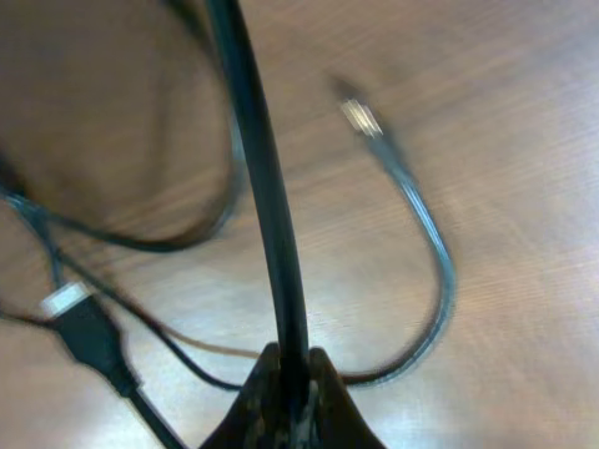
Give me the depth of the surface at column 94, row 35. It's 0.184 m away.
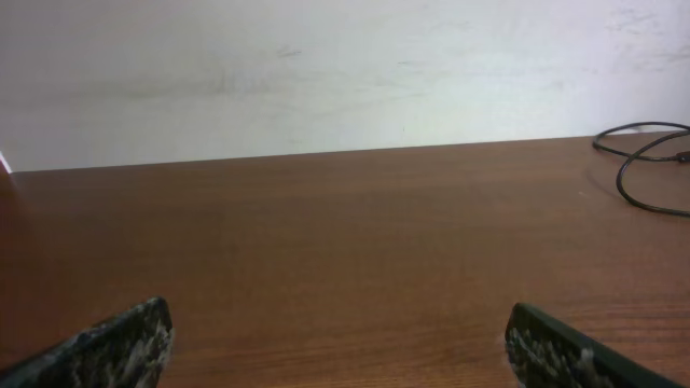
Give me the depth of the surface at column 92, row 348. It's 0.064 m away.
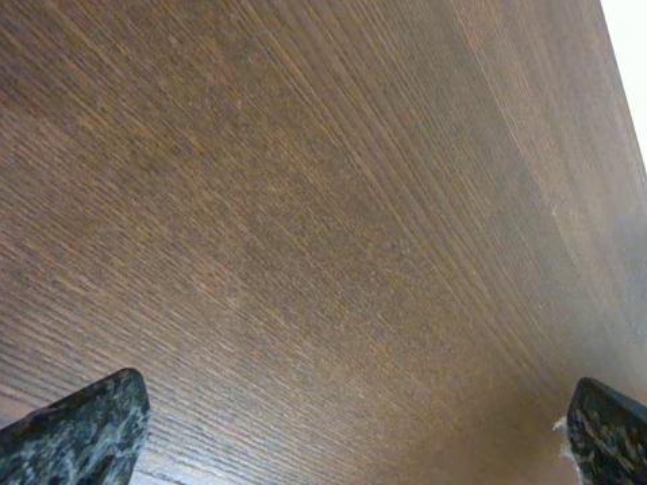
Give me the depth of the surface at column 413, row 150. It's 0.226 m away.
